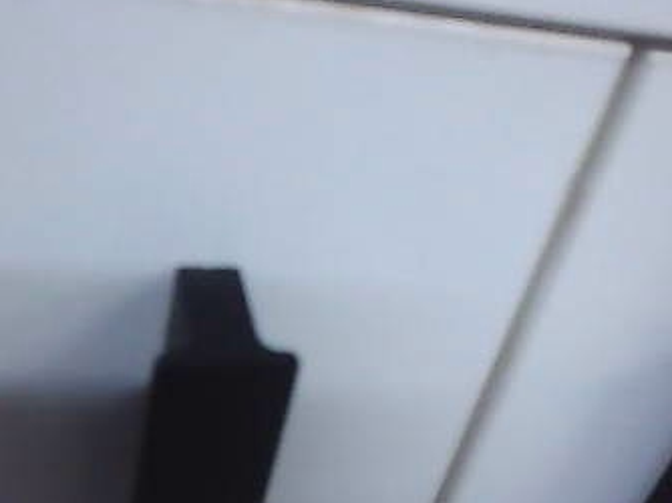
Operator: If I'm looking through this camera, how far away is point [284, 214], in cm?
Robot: 8.9 cm
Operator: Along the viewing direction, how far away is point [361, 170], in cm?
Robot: 8.9 cm
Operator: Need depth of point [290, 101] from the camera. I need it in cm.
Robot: 8.2 cm
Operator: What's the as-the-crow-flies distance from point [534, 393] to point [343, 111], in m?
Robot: 0.051 m
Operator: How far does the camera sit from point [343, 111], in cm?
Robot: 8.4 cm
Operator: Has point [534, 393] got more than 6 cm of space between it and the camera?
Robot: yep
